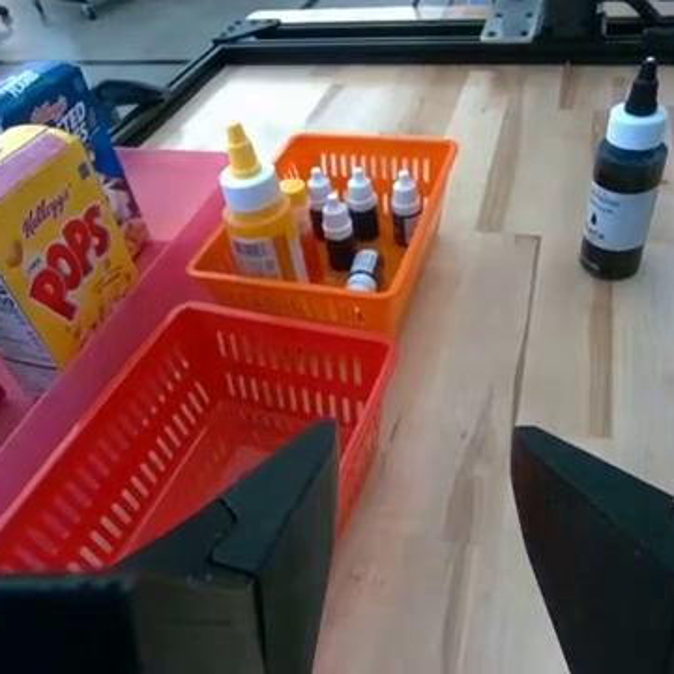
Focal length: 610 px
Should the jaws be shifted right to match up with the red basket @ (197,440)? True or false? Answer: False.
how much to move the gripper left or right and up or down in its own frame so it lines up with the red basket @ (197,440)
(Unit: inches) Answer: left 3.8, then down 3.6
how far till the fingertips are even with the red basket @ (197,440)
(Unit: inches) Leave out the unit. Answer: 6.7
